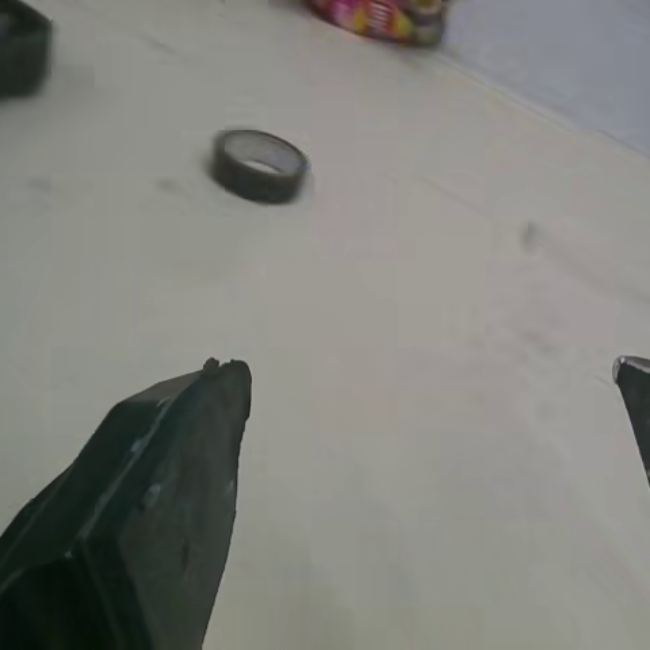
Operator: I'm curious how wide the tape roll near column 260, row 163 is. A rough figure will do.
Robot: 5 centimeters
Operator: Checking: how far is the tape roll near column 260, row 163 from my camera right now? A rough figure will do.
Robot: 30 centimeters
